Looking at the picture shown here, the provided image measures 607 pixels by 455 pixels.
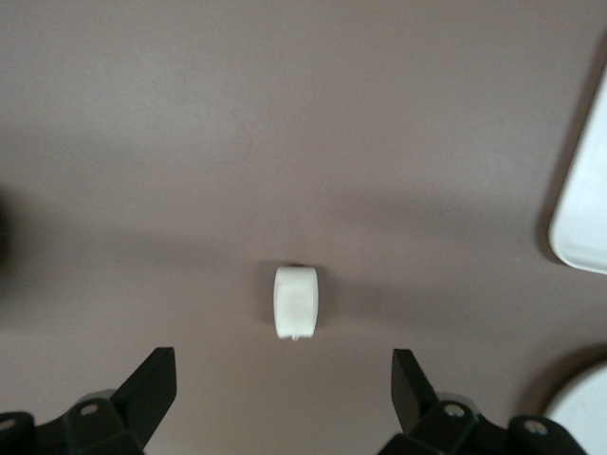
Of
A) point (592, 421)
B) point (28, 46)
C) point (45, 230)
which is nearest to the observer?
point (28, 46)

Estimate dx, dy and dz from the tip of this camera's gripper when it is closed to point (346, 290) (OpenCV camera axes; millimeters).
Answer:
(48, -6, 185)

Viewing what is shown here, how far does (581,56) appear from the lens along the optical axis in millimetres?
307

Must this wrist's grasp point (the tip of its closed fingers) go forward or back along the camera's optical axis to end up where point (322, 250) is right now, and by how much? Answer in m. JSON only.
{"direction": "forward", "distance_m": 0.177}

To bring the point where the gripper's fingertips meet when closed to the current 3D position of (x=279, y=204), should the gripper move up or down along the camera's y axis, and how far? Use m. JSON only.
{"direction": "up", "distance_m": 0.087}

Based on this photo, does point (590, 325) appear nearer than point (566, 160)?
No

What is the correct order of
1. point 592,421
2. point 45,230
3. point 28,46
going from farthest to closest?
point 592,421, point 45,230, point 28,46

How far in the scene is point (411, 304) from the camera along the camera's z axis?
35.1 centimetres

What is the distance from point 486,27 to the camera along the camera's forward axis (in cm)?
30.2

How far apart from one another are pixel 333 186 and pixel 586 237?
0.237 m

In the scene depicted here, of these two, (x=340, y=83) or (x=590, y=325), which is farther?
(x=590, y=325)

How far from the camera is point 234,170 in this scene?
1.068 ft

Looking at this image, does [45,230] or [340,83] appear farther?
[45,230]

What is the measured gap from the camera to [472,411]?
10.5cm

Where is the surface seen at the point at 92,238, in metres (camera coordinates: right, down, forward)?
(-0.198, 0.006, 0.337)

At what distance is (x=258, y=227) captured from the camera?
0.336 m

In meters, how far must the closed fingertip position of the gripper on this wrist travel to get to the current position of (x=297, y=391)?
0.229

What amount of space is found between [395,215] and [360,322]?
109 mm

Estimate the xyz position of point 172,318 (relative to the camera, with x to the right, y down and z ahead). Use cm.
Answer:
(-13.0, 8.3, 35.4)

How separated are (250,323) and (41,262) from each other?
20.5 centimetres

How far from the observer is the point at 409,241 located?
33.9cm

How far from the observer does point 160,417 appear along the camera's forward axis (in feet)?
0.452

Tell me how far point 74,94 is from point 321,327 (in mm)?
303

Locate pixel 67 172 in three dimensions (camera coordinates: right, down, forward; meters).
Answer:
(-0.213, -0.053, 0.325)

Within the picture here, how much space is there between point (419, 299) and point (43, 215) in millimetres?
358

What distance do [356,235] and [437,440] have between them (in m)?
0.251

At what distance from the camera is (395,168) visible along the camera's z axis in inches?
12.81
